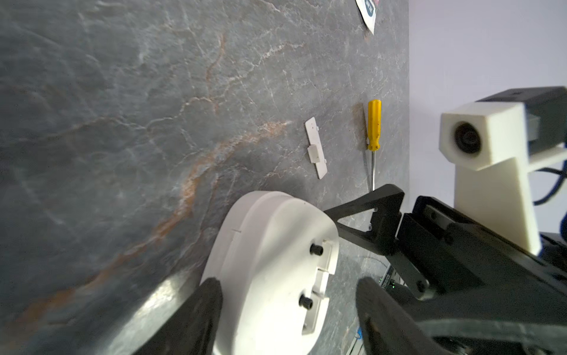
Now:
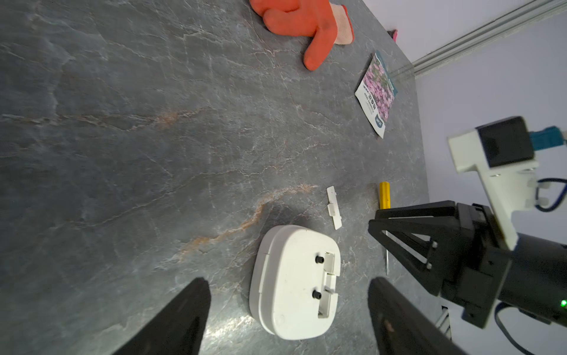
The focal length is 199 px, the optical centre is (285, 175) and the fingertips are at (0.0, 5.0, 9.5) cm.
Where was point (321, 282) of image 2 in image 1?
[311, 282]
